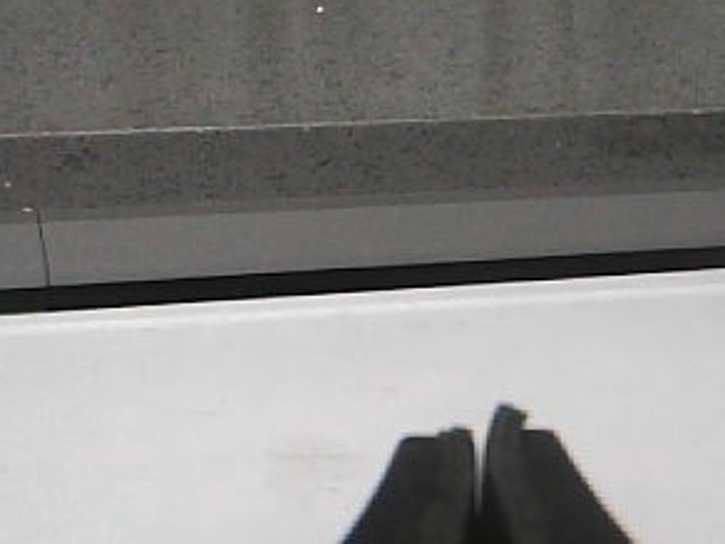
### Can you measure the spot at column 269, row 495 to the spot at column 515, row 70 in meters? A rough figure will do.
0.25 m

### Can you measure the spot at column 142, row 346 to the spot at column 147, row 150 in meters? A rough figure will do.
0.09 m

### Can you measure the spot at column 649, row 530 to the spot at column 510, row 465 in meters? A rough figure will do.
0.38 m

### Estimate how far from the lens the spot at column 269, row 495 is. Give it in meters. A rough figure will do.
0.50 m

